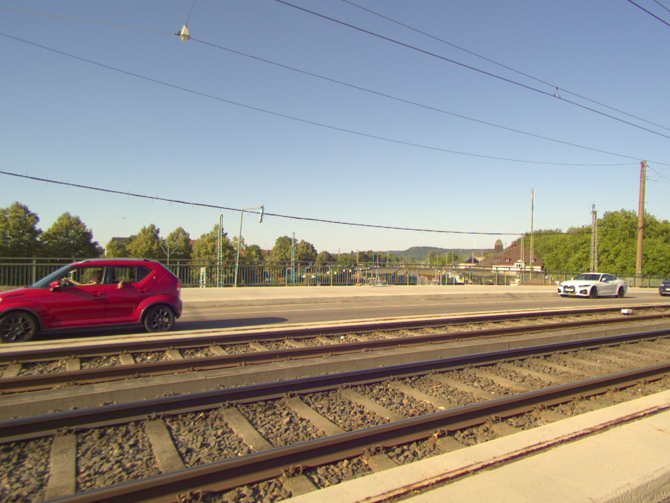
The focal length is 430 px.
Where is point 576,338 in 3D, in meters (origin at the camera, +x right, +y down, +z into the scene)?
(4.13, 1.43, 7.37)

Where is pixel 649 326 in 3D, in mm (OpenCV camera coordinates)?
(6299, 1442, 8627)

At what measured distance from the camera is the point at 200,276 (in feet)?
31.7

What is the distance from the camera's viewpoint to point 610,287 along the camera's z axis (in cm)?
2481

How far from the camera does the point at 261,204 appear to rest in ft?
63.0

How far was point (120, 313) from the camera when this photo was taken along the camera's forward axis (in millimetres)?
8737

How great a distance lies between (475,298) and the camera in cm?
1865

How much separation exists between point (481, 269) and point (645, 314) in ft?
56.4

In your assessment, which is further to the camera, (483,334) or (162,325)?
(162,325)

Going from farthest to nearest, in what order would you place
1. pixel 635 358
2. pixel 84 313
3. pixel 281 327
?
pixel 84 313 > pixel 281 327 > pixel 635 358

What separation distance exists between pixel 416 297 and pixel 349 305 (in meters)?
5.04

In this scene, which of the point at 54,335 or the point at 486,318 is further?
the point at 486,318

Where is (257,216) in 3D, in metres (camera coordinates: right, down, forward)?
(-3.37, -1.45, 18.90)

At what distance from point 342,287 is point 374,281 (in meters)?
4.87

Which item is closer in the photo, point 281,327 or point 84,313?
point 281,327

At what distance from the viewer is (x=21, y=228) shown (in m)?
61.7

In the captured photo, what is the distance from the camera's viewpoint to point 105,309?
28.2 feet

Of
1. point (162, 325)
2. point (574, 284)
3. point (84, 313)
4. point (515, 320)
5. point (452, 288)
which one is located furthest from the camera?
point (574, 284)

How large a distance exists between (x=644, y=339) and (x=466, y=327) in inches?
126

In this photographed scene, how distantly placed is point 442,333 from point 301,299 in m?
9.56

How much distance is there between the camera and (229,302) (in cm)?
1545

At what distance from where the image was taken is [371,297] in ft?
61.0

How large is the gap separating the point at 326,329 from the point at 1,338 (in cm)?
608
